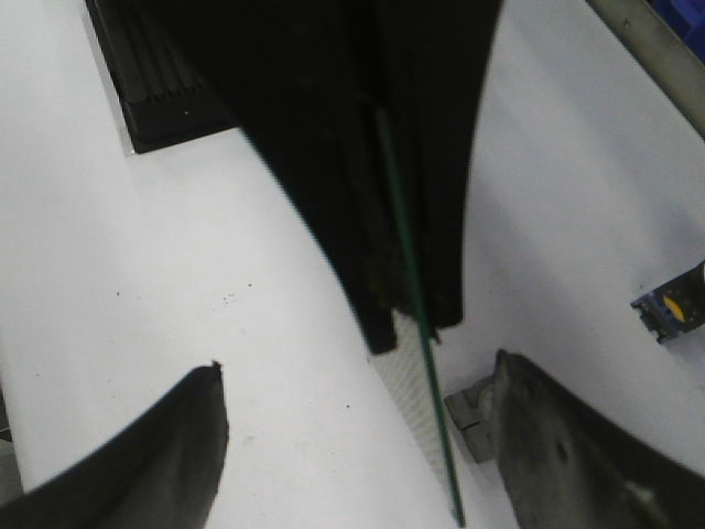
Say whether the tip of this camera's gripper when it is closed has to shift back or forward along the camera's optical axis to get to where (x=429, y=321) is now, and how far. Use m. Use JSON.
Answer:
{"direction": "back", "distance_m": 0.028}

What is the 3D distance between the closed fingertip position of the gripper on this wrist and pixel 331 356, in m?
0.201

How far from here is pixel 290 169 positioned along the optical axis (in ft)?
0.229

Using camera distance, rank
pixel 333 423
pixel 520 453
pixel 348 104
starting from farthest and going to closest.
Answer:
1. pixel 333 423
2. pixel 520 453
3. pixel 348 104

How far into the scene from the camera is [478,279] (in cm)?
34.3

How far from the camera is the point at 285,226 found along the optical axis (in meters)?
0.348

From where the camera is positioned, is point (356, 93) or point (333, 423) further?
point (333, 423)

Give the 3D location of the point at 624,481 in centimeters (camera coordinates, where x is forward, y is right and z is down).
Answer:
(6.9, 3.5, 2.9)

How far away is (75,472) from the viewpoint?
3.01 inches

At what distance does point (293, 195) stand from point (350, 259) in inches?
0.52

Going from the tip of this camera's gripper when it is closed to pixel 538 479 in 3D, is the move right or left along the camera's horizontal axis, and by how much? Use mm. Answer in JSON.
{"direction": "right", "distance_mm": 29}

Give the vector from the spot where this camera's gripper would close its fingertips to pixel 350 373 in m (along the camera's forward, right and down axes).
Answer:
(0.196, -0.002, 0.038)

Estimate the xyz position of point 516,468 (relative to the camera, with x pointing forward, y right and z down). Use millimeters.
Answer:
(103, 31, 41)

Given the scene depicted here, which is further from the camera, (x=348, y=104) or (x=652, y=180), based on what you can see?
(x=652, y=180)

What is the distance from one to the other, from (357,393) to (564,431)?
23.3cm

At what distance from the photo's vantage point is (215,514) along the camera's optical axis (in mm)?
277

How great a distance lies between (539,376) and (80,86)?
1.250 feet

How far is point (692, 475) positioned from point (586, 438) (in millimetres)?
14

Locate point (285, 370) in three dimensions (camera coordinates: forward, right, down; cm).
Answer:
(31.0, -3.6, 6.8)

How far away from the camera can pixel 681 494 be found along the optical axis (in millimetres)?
65

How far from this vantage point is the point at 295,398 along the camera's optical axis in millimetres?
304

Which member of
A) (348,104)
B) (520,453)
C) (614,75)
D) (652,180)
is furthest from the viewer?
(614,75)

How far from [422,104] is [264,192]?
0.294m

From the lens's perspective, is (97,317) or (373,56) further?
(97,317)

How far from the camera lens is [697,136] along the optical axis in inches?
15.87

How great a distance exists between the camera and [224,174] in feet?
1.180

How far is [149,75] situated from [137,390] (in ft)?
0.636
